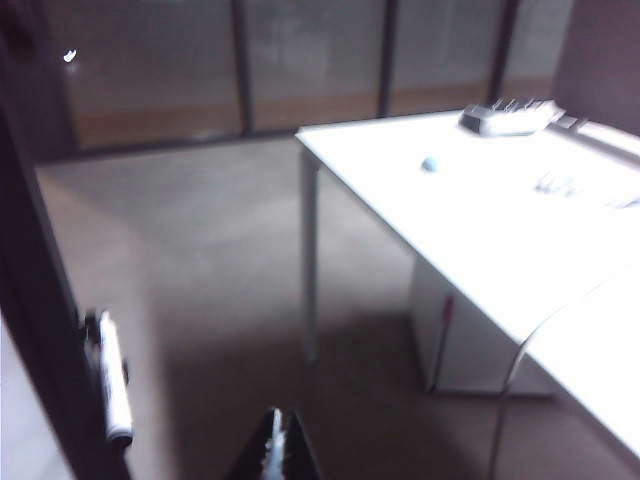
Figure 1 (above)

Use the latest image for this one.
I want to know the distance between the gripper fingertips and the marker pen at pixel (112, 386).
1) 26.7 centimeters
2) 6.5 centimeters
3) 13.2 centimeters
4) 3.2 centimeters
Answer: 1
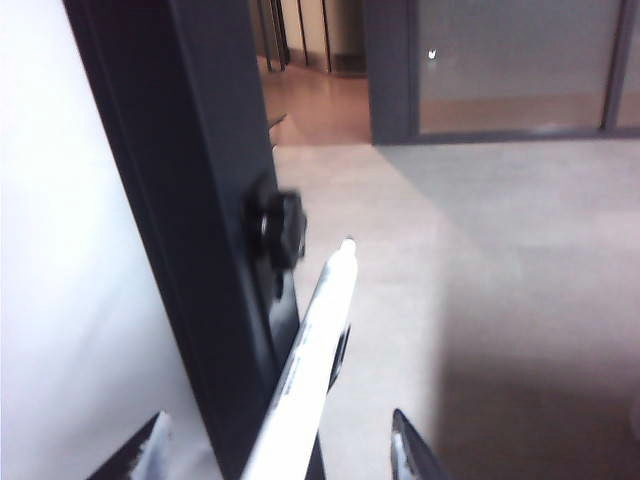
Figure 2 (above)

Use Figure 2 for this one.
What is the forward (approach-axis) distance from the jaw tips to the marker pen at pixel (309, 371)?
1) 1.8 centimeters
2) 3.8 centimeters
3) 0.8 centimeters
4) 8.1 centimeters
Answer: 2
